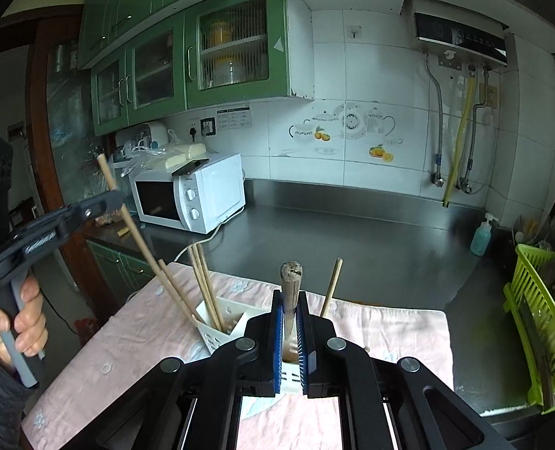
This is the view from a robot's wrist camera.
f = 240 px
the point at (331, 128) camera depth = 885 mm
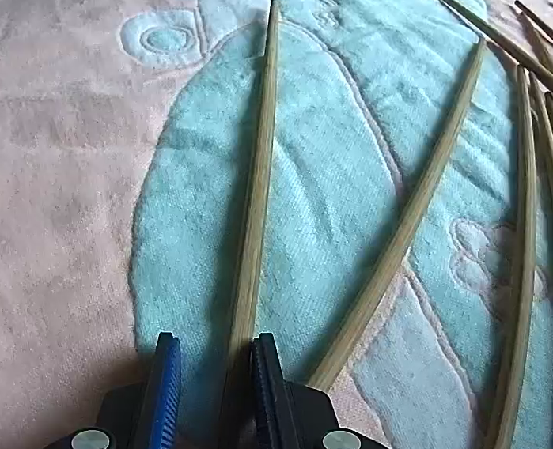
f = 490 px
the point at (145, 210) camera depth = 155 mm
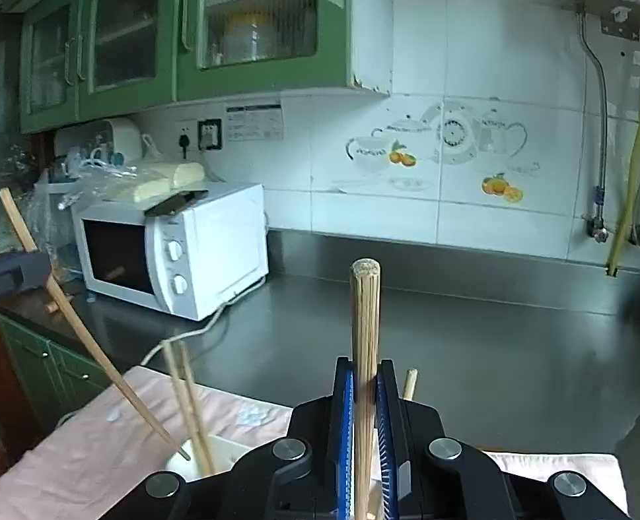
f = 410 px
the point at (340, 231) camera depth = 1047 mm
